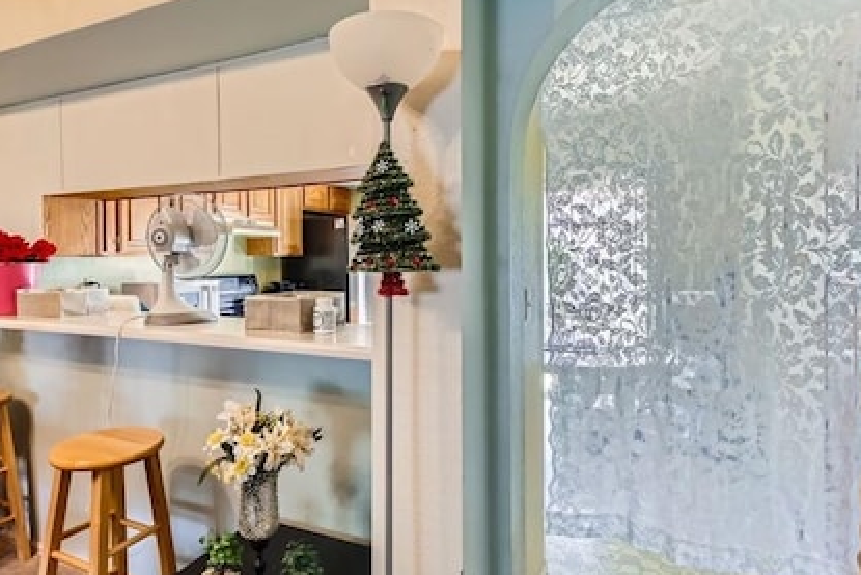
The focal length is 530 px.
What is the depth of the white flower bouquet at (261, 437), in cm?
134.6
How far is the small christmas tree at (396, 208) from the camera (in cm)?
107.3
